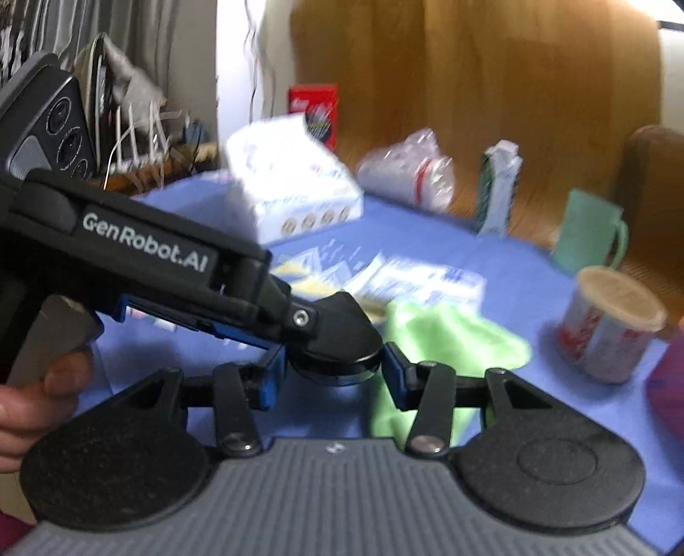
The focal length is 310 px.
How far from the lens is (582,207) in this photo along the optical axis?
0.286m

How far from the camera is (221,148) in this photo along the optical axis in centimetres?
76.4

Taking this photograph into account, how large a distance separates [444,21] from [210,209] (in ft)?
1.613

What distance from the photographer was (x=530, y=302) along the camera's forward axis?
0.785ft

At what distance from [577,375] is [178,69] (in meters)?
1.145

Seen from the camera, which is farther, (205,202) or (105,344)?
(205,202)

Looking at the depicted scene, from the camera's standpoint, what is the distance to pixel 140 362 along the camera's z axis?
17.5 centimetres

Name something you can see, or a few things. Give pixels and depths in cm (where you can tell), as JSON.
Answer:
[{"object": "cylindrical tub", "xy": [611, 324]}, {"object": "teal handled mug", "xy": [589, 231], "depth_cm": 28.3}, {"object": "upright gabled carton", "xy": [497, 187], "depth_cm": 35.8}, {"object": "green cloth", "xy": [449, 337], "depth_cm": 16.6}]

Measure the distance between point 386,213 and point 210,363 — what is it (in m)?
0.325

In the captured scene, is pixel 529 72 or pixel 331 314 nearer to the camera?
pixel 331 314

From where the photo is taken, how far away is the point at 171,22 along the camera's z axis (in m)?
0.720

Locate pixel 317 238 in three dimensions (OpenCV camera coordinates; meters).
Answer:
(-0.015, -0.036, 0.343)

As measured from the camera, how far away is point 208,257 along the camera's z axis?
7.5cm

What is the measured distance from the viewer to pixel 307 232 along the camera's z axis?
0.350 m

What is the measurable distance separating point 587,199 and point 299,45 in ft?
2.195

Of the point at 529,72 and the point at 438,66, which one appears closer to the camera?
the point at 529,72

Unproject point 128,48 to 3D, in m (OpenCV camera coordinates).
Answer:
(-0.863, -0.952, 0.892)

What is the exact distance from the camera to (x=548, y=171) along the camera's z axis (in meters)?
0.380
